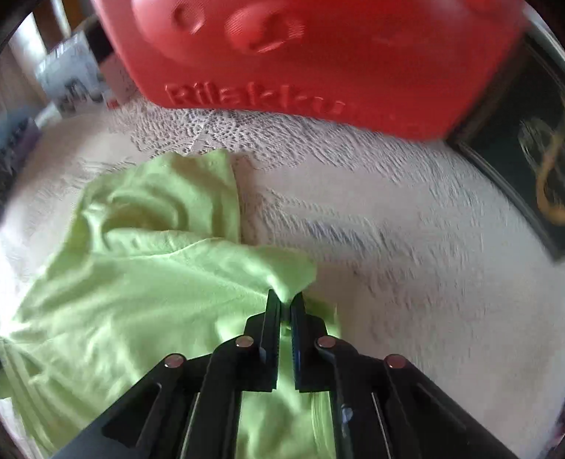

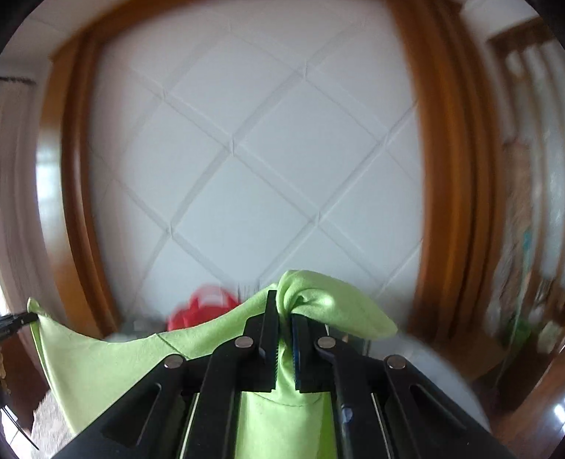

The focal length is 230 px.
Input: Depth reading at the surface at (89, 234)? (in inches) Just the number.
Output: 31.7
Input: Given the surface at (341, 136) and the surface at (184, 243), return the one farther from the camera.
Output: surface at (184, 243)
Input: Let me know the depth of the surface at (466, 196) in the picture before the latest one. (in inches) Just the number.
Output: 6.6
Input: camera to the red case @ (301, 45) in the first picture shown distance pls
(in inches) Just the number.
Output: 3.6
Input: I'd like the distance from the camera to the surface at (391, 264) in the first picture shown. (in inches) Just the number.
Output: 5.6
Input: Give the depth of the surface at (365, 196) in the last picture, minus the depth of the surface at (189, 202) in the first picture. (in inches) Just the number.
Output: 24.6
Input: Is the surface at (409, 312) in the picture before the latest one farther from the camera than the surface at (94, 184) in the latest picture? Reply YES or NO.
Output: NO.
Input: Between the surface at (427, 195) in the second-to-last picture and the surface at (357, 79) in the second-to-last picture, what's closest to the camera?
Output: surface at (357, 79) in the second-to-last picture
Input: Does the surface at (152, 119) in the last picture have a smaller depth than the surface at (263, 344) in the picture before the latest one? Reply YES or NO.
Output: NO.
